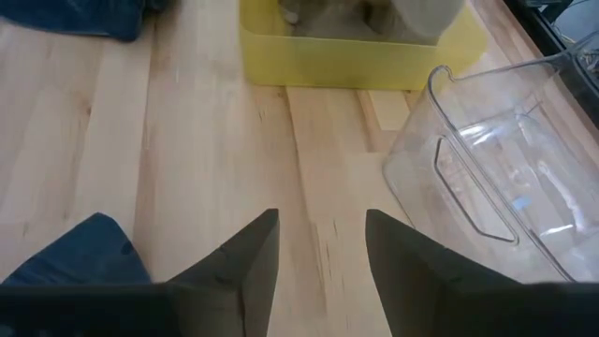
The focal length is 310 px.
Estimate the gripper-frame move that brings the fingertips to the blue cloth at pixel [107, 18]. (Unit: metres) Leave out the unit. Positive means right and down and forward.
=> -0.21, -0.09, 0.24
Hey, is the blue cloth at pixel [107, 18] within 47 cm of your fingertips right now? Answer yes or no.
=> Yes
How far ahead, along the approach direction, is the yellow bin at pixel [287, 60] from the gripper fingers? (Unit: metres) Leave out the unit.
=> 0.20
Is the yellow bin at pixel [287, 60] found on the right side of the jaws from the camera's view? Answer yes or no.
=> No
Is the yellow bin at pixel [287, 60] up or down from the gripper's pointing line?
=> up
